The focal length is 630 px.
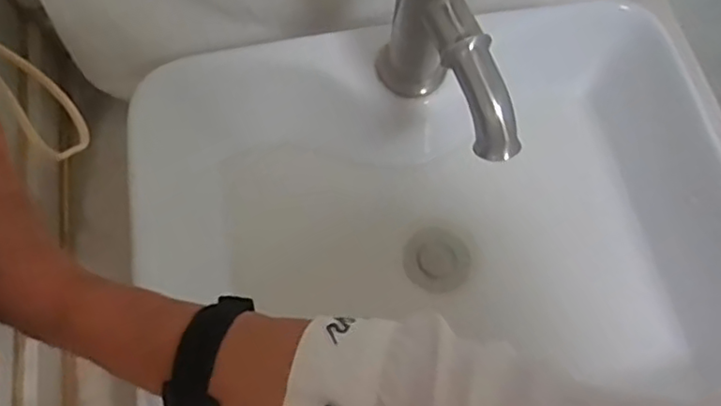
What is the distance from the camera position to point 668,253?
549 millimetres

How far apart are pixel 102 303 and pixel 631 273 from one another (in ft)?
1.449

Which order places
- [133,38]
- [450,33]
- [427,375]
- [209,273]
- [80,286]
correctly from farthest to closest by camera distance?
[133,38], [209,273], [450,33], [80,286], [427,375]

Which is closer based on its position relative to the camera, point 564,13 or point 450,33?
point 450,33

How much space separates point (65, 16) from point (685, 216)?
0.551 meters

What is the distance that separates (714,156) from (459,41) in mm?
256

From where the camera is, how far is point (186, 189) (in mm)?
529

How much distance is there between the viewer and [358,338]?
33.2 centimetres

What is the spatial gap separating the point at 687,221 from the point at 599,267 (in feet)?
0.290

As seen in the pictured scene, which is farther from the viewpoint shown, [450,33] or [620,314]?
[620,314]

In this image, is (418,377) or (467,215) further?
(467,215)

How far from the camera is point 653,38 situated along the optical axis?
1.753ft

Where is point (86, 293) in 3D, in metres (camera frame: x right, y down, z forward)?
(-0.151, 0.049, 0.355)

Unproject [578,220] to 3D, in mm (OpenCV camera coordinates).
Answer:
(204, 16, 594)

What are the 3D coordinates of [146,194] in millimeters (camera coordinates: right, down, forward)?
(-168, -7, 497)

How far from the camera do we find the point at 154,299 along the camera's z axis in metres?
0.372

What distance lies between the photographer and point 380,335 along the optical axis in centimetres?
33.6

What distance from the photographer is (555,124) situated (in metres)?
0.600

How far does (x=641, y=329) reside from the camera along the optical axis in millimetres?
560

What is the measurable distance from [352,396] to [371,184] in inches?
11.58

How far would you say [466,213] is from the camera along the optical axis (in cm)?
60.1

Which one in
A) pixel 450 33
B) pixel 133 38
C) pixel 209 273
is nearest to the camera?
pixel 450 33

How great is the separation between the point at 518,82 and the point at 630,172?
0.437 feet
